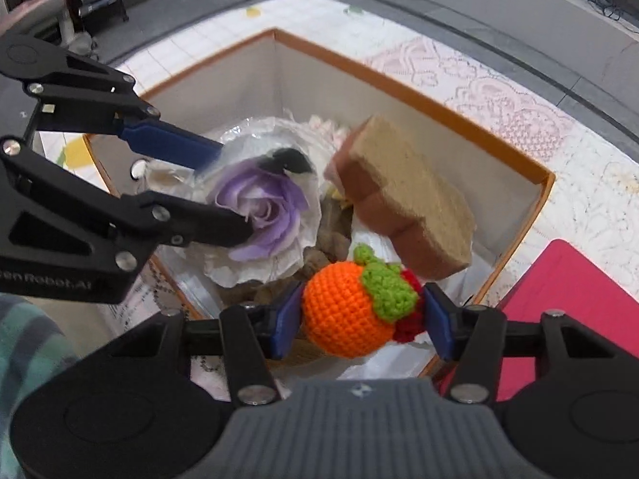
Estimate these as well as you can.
Query: Measure longest side of the sponge at (389, 182). (Unit: mm)
Result: I'd put the sponge at (389, 182) at 110 millimetres.
Query: Distance of the purple bloom at (271, 200) relative to the sponge at (389, 182), in mm?
Result: 69 millimetres or so.
Query: What depth does the camera see the purple bloom at, in mm?
Result: The camera is 172 millimetres from the purple bloom.
Query: Along the viewing direction, how far away is the sponge at (389, 182), in mm?
Result: Approximately 207 millimetres.
